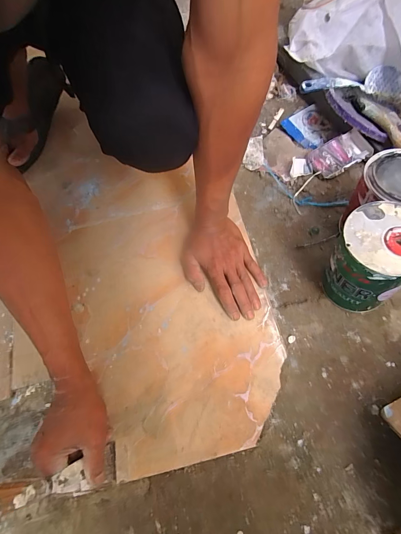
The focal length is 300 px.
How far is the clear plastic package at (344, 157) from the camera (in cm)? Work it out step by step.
Endpoints: (312, 170), (366, 139)
True size ≈ 11.7 cm
Size in the image = √((366 − 312)² + (170 − 139)²) = 62 px
Distance = focal length × true size / size in the image = 300 × 11.7 / 62 = 56.6 cm
